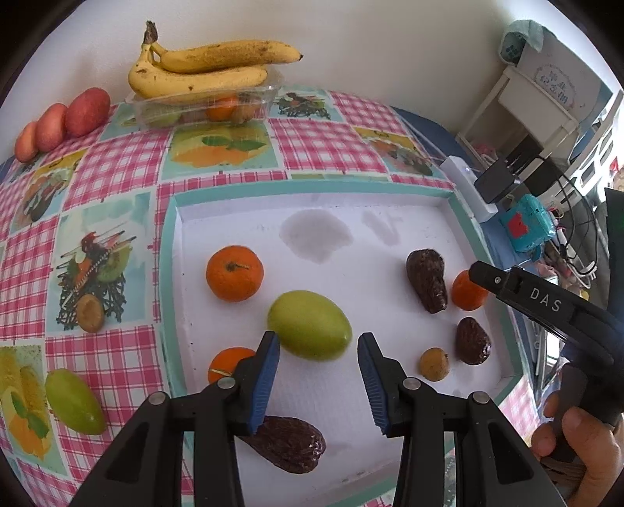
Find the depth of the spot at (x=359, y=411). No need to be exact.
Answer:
About 15 centimetres
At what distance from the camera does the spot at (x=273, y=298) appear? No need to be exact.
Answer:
About 16 centimetres
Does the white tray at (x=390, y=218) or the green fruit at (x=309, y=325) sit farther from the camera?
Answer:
The white tray
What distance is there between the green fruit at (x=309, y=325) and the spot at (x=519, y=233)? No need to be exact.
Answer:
About 41 centimetres
